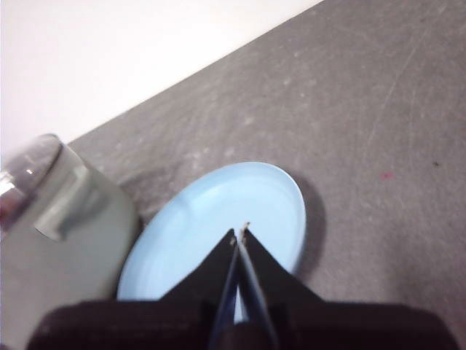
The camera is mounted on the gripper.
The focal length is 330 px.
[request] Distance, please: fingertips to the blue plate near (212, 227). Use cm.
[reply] The blue plate near (212, 227) is 22.2 centimetres away.
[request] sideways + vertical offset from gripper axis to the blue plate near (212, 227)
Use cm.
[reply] It's 2.8 centimetres to the left and 10.8 centimetres down in the gripper's frame.
